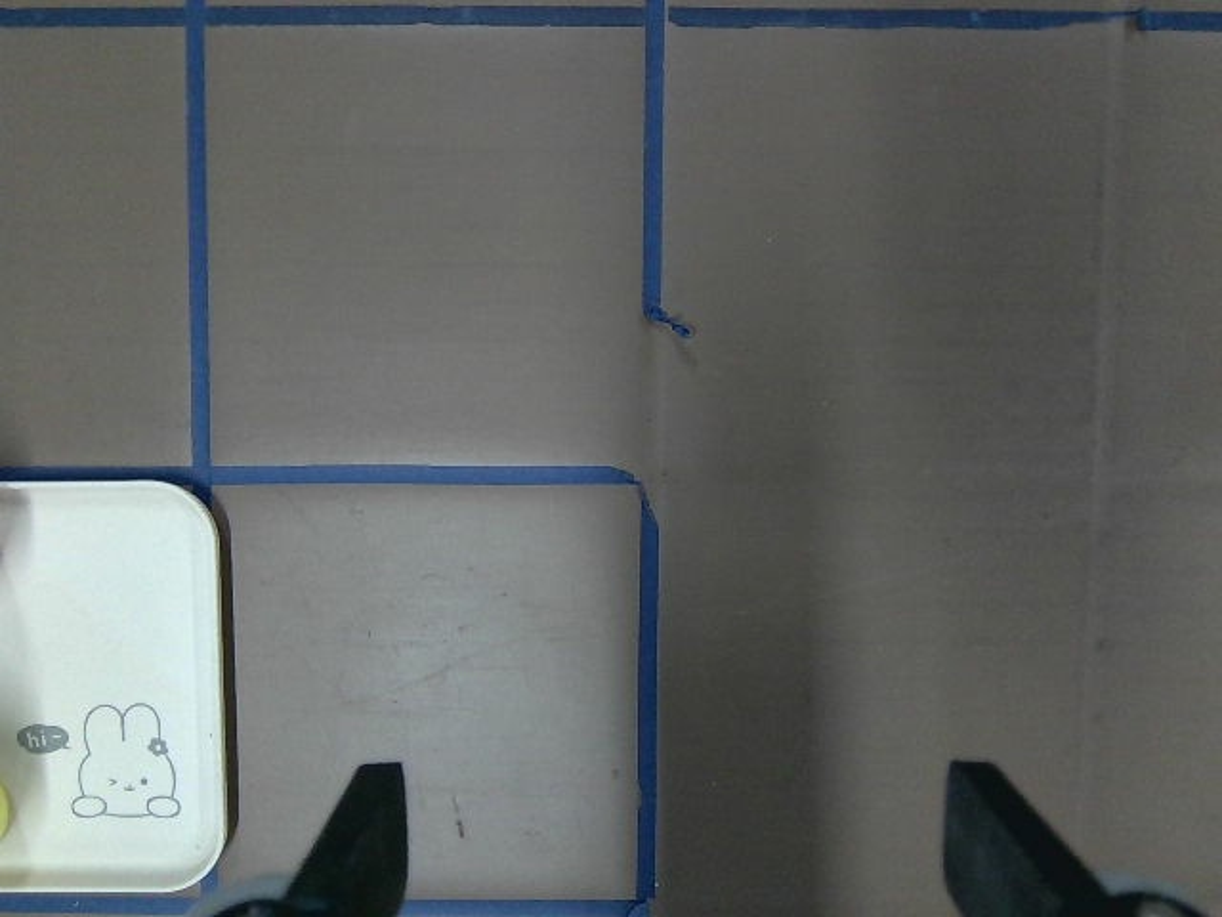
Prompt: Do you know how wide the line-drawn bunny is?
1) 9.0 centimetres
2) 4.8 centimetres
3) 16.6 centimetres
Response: 2

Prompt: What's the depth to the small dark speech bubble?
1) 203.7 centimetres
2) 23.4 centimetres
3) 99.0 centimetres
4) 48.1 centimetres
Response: 4

